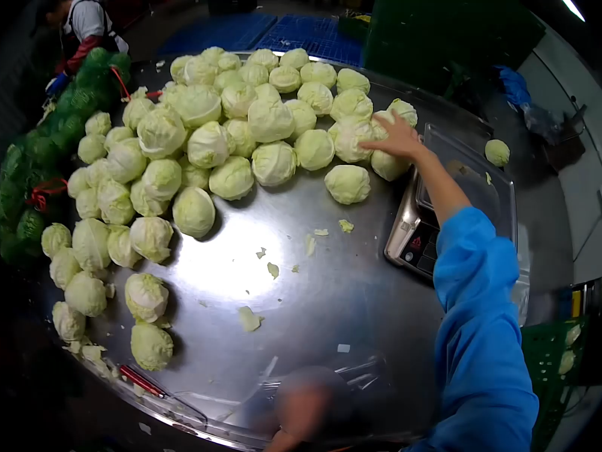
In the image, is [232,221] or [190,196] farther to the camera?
[232,221]

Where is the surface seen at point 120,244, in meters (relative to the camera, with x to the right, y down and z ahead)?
(-0.385, 0.041, 0.385)

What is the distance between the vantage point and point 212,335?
42.1cm

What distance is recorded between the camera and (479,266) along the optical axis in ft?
0.645

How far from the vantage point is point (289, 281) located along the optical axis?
46.7 cm

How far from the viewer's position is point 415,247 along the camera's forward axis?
444mm

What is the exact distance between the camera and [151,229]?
39.4 centimetres

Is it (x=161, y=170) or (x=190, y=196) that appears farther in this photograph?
(x=190, y=196)

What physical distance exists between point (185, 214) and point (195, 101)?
0.228 meters

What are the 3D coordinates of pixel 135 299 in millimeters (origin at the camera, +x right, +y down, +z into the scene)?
(-315, 142, 343)

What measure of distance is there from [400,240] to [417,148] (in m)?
0.192

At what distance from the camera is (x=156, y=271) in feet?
1.453

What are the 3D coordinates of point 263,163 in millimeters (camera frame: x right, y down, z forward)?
(-75, -124, 447)

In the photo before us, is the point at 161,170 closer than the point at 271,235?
Yes

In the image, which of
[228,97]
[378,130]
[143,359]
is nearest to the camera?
[143,359]

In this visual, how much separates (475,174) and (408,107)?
0.262 metres

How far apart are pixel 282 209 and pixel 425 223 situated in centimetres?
30.7

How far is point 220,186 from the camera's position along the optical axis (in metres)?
0.432

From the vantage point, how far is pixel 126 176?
1.212ft

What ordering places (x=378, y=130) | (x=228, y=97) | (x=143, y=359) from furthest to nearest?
(x=378, y=130) > (x=228, y=97) > (x=143, y=359)

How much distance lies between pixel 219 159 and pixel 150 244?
0.722 ft

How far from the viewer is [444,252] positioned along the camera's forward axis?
0.837ft

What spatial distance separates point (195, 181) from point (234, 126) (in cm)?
14.5
